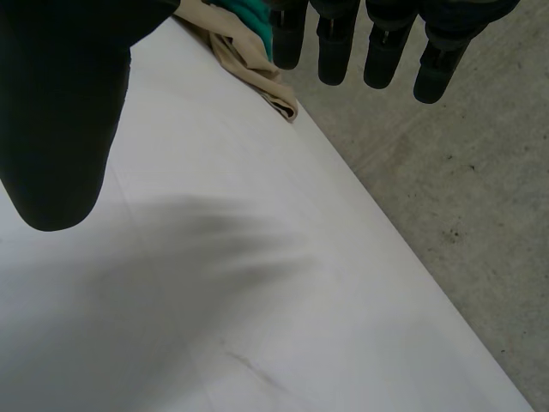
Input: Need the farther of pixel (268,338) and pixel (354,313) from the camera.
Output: pixel (354,313)
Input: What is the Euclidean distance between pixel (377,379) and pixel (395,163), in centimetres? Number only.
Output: 46.6
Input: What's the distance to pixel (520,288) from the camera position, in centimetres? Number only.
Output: 53.1
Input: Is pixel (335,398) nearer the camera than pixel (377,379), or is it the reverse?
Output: pixel (335,398)
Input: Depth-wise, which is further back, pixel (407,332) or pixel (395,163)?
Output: pixel (395,163)
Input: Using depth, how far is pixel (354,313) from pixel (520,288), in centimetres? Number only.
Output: 39.4
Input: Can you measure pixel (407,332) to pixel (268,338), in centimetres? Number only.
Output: 21.6
